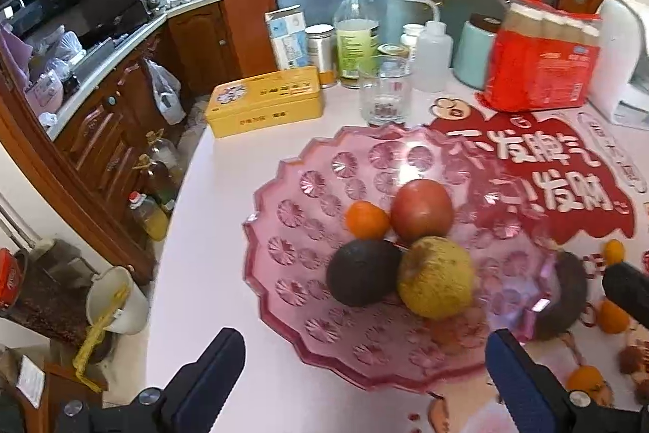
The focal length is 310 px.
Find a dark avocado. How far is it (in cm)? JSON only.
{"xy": [362, 271], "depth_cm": 24.8}
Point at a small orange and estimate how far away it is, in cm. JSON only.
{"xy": [366, 219], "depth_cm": 29.6}
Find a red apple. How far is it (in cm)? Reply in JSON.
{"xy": [422, 210], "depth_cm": 27.7}
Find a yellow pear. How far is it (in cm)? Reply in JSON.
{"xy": [437, 277], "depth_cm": 23.6}
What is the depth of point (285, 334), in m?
0.21
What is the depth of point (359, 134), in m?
0.33
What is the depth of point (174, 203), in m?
1.26
